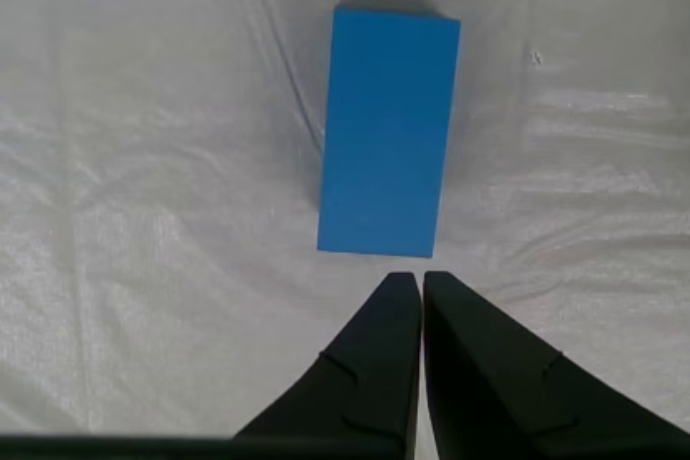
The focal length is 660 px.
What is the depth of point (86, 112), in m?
0.249
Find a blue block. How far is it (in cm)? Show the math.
Pixel: (391, 59)
Edges: (376, 253), (397, 14)
Span in pixels = sqrt((397 - 376)**2 + (253 - 14)**2) = 240 px
Real span ~ 7.9 cm
Depth = focal length * real span / span in pixels = 660 * 7.9 / 240 = 21.7 cm
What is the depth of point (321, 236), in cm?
22.3
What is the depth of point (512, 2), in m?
0.239
